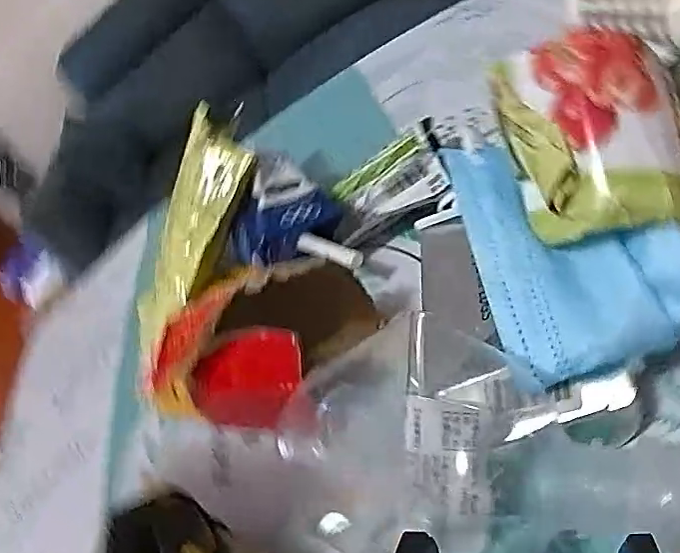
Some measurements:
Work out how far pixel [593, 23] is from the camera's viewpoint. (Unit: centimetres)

About 26.8 centimetres.

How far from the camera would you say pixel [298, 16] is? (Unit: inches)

About 70.7 inches.

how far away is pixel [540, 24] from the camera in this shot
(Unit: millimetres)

About 346 millimetres.

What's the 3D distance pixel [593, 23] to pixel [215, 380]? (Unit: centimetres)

About 23.6 centimetres.

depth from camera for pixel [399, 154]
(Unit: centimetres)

About 29.1 centimetres.

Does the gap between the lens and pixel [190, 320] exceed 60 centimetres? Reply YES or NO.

NO.

